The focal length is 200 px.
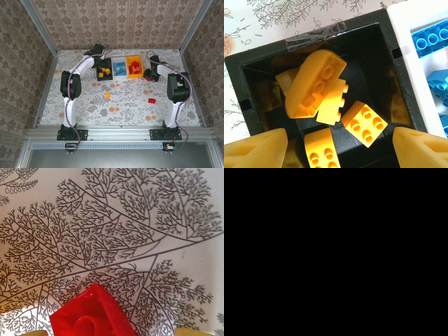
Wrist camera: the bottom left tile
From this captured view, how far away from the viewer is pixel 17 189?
9.9cm

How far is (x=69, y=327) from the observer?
91 mm

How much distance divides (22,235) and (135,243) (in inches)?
2.30

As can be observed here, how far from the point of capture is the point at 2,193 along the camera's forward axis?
3.96 inches

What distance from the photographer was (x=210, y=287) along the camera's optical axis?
9.3cm

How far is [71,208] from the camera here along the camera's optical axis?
0.318 ft

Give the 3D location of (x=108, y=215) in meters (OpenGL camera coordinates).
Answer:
(-0.002, 0.017, -0.095)

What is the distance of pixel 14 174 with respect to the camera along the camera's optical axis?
98mm

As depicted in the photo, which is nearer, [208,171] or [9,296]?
[208,171]

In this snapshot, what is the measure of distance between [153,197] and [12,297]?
92mm

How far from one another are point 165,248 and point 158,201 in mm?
22

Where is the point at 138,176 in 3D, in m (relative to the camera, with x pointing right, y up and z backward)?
(0.012, 0.034, -0.091)

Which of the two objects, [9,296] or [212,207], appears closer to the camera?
[212,207]

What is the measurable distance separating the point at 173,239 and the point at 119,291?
0.119 feet

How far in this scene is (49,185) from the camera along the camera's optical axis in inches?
3.81

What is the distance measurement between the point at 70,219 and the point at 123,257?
0.104 feet

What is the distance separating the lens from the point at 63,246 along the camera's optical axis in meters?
0.100

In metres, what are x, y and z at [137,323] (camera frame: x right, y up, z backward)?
(0.013, -0.037, -0.100)

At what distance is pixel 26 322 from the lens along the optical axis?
109 millimetres
